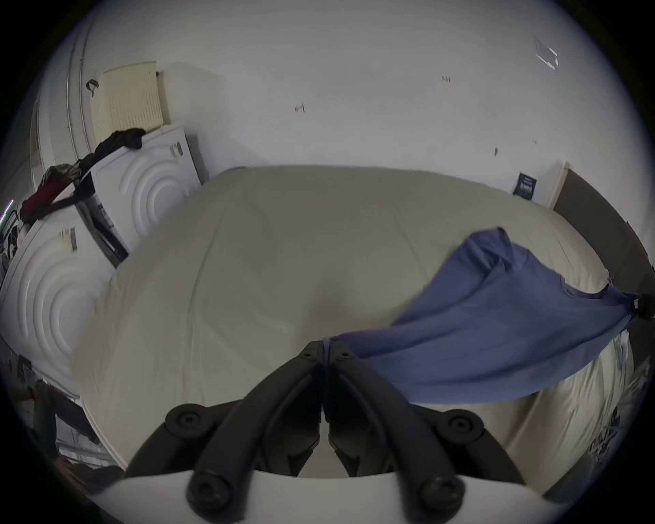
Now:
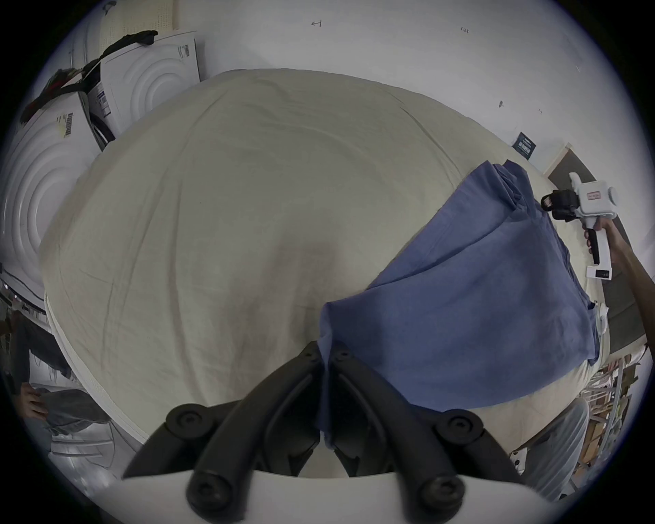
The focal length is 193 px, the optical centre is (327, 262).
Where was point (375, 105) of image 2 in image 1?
[369, 240]
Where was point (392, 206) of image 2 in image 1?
hidden
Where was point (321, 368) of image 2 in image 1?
on the gripper
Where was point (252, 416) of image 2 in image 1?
on the gripper
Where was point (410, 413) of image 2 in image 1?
on the gripper
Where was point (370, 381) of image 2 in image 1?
on the gripper
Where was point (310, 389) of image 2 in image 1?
on the gripper
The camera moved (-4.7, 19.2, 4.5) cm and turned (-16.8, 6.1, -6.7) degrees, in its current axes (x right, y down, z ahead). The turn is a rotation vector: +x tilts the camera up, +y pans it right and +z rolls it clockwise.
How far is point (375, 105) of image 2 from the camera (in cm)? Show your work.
Same point in image 1: (369, 240)
Lens distortion: too large to triangulate
Depth by eye: about 32.0 cm
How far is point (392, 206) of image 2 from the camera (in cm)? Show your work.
Same point in image 1: hidden, so can't triangulate
Depth by eye: about 17.2 cm
